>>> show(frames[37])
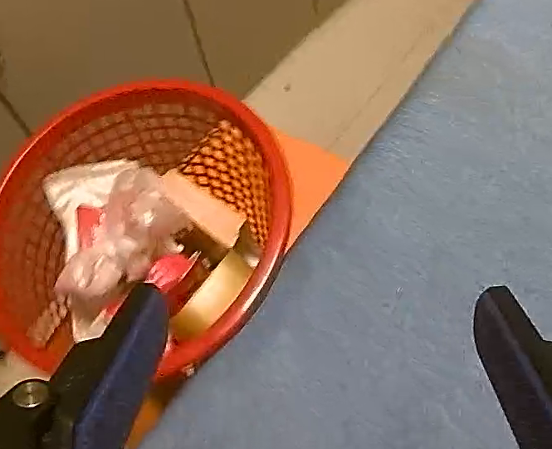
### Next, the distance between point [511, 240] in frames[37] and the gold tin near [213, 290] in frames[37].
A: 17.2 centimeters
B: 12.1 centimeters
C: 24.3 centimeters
A

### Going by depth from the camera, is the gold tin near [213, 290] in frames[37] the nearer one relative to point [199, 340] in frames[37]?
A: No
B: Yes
A

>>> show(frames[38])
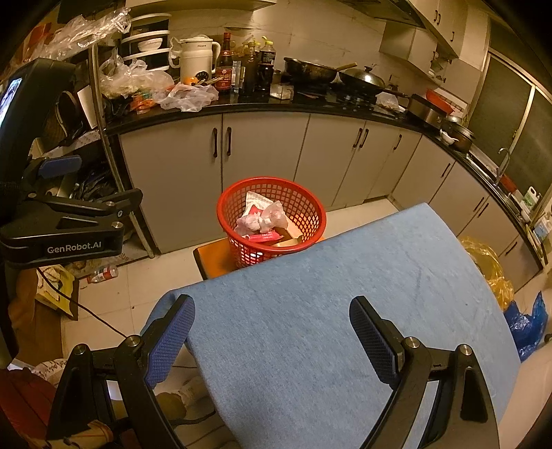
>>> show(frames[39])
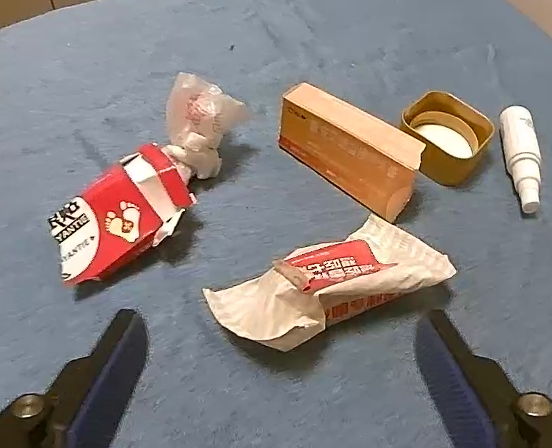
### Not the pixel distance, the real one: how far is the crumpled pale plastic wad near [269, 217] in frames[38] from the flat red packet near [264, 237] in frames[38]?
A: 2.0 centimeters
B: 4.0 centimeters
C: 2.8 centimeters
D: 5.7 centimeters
B

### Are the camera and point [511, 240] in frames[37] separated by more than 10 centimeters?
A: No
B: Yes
B

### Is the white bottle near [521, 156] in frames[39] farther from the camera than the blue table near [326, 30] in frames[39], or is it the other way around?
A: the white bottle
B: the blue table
B

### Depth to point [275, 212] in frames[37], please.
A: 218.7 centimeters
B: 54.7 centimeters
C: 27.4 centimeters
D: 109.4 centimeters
C

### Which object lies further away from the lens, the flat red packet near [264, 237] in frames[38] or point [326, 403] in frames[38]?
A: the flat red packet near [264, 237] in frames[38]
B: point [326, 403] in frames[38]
A

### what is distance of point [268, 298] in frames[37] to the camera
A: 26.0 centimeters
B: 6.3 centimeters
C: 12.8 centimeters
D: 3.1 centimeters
A

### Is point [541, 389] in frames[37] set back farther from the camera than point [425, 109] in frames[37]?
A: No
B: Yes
A

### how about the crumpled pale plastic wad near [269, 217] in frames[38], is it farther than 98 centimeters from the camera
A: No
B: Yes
A

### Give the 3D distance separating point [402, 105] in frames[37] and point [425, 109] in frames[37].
1.6 centimeters.

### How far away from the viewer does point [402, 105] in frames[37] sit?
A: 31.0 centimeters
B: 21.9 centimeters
A

